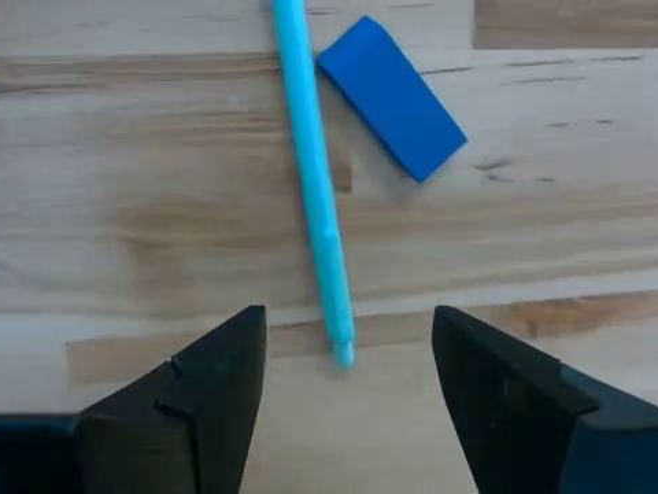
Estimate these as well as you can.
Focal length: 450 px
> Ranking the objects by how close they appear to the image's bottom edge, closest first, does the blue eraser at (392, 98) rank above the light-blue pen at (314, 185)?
no
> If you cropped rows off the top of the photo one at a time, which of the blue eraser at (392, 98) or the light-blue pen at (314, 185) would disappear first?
the blue eraser
